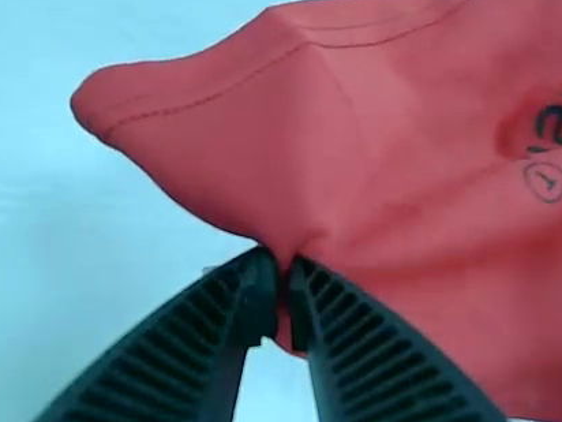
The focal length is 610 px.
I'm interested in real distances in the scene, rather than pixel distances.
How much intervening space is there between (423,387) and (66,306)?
0.21 m

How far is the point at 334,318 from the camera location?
0.365 feet

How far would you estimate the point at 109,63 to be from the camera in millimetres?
250

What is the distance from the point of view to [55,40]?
0.826 ft

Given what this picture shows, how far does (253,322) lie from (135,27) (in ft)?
0.54

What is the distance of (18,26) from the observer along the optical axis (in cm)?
25.3

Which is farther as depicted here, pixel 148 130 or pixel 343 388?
pixel 148 130

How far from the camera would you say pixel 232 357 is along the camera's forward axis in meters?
0.11

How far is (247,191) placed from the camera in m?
0.15

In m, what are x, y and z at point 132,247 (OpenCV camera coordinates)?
(-0.062, 0.015, 0.262)

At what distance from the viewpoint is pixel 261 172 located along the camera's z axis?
0.495 feet

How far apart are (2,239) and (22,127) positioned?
49mm

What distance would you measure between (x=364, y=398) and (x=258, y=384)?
18.2 cm

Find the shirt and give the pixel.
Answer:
[450,208]

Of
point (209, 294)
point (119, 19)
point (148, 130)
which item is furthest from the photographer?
point (119, 19)

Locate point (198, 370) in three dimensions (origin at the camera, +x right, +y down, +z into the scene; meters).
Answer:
(-0.013, 0.025, 0.099)

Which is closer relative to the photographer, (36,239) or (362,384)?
(362,384)

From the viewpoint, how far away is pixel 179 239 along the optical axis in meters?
0.26
